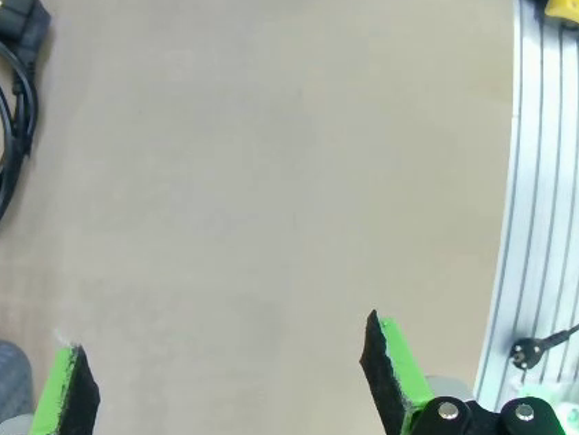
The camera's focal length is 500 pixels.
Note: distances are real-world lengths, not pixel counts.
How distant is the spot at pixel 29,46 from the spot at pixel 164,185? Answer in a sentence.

The segment joining the spot at pixel 164,185 and the spot at pixel 29,46 has a length of 119 millimeters.

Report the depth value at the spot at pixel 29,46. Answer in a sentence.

From the look of it, the spot at pixel 29,46 is 255 millimeters from the camera.

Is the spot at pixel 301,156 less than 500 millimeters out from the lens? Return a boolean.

true

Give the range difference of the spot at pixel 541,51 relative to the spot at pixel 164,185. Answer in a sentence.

The offset in depth of the spot at pixel 541,51 relative to the spot at pixel 164,185 is 202 millimeters.

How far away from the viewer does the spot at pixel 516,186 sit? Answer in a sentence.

In this image, the depth of the spot at pixel 516,186 is roughly 496 millimeters.

